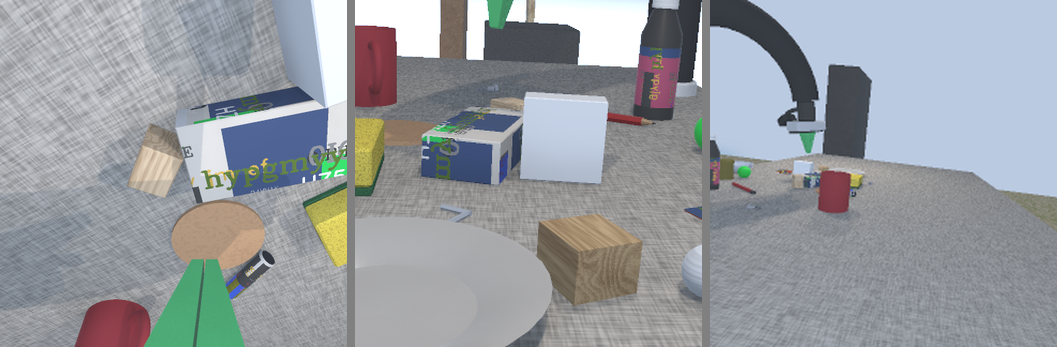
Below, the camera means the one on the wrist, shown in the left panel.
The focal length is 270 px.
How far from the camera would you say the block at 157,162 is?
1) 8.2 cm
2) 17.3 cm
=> 2
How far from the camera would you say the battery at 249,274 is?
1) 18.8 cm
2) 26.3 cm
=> 2
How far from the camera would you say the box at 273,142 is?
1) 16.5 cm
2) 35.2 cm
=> 1
